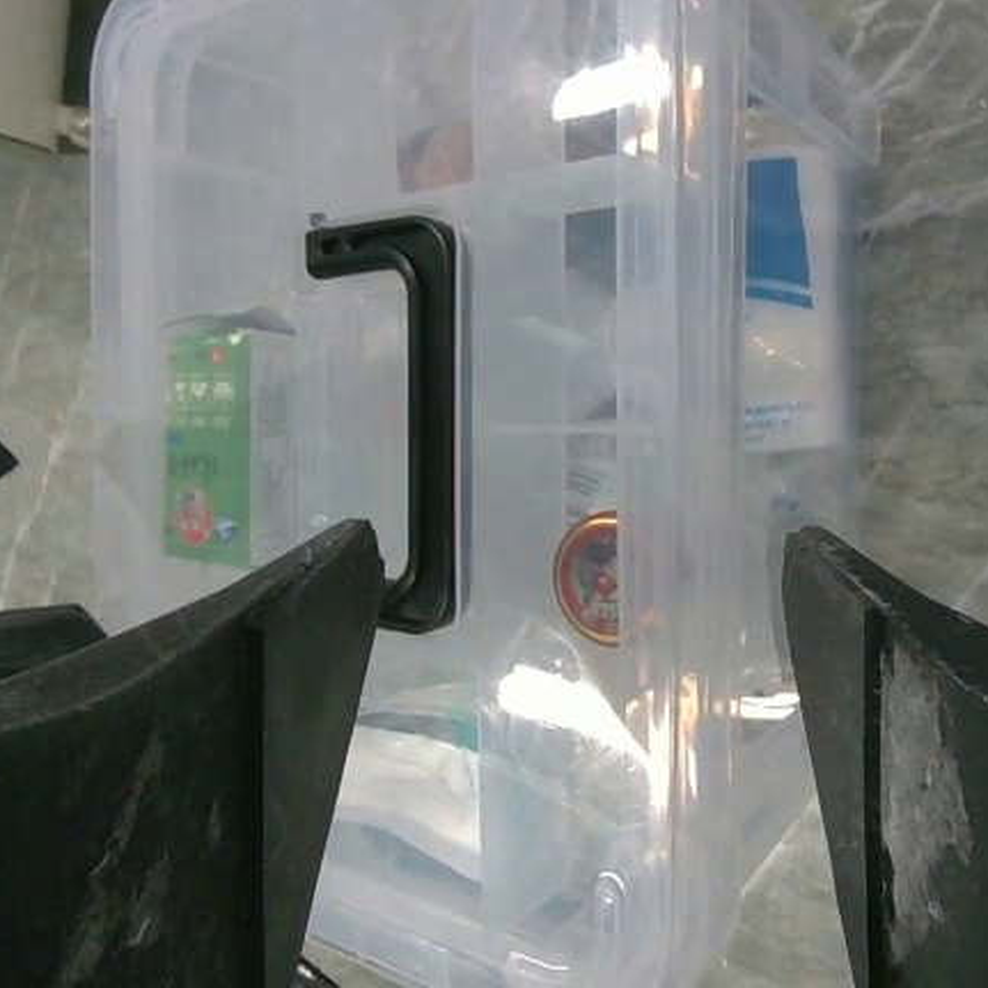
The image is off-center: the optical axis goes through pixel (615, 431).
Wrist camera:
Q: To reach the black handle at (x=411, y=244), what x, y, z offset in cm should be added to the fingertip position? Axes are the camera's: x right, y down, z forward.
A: -3.5, -5.2, 1.9
